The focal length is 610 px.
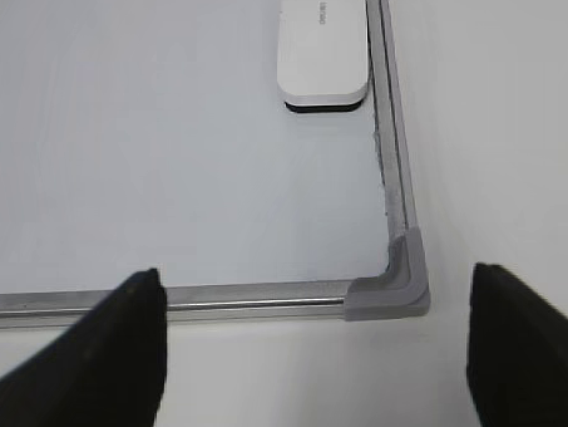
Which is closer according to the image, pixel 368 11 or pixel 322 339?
pixel 322 339

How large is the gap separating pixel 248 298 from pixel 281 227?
1.98 inches

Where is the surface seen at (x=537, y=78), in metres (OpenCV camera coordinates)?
(0.178, -0.095, 0.420)

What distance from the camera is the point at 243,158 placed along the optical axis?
0.407 m

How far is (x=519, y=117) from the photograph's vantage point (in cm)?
40.4

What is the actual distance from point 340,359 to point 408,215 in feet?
0.314

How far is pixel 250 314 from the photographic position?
346 mm

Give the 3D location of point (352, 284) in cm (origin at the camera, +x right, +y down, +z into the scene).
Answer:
(3.8, 3.9, 33.8)

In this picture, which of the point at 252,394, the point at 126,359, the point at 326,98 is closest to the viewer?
the point at 126,359

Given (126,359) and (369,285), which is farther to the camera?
(369,285)

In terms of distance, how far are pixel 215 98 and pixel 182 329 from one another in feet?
0.559

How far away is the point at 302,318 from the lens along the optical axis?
34.5cm

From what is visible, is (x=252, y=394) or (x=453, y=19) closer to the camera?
(x=252, y=394)

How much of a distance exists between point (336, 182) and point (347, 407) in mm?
136

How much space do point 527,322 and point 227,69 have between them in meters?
0.388

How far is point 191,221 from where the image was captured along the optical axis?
1.263 feet

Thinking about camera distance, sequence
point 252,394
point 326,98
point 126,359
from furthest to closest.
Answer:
point 326,98 > point 252,394 > point 126,359

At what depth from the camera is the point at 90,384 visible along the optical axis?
0.287 ft

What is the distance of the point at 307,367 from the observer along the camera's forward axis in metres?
0.331

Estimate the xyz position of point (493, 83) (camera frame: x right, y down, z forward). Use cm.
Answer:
(14.7, -9.1, 42.1)

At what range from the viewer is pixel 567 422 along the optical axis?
0.078 metres

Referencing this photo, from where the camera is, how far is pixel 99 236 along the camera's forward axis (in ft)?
1.270

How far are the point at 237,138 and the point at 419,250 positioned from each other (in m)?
0.146
